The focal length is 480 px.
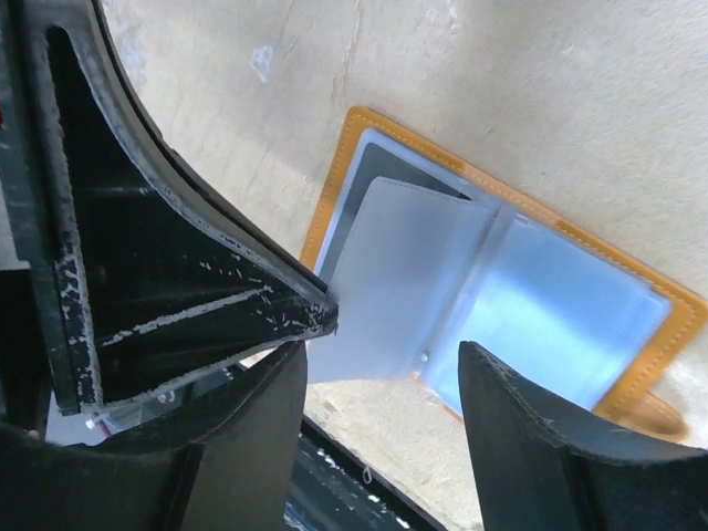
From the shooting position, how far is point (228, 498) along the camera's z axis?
0.249 ft

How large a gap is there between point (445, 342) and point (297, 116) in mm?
129

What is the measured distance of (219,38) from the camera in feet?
0.83

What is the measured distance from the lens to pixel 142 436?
0.07m

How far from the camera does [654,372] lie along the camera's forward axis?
167 mm

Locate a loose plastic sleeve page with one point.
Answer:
(406, 288)

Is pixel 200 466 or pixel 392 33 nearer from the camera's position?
pixel 200 466

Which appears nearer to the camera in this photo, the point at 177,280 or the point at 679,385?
the point at 177,280

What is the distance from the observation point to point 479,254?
194mm

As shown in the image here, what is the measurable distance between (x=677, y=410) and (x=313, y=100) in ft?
0.66

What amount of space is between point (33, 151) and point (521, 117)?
0.492 ft

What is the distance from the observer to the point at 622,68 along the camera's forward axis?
0.498 feet

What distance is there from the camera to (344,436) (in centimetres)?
27.5

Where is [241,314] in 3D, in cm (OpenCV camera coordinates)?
(-3.5, 1.6, 15.4)

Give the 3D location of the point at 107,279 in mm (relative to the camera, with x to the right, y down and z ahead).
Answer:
(-64, 4, 129)

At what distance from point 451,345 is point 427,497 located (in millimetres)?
95

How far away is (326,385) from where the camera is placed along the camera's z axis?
0.894ft

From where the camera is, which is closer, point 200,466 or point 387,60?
point 200,466
